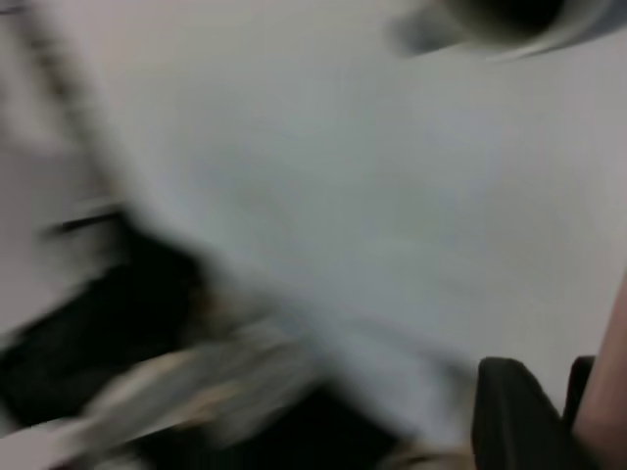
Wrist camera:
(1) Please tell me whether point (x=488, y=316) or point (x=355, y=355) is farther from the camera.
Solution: point (x=355, y=355)
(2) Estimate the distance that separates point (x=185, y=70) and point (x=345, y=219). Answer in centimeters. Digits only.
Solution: 20.5
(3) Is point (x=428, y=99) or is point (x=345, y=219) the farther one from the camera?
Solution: point (x=345, y=219)
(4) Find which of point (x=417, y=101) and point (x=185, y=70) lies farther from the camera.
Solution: point (x=185, y=70)
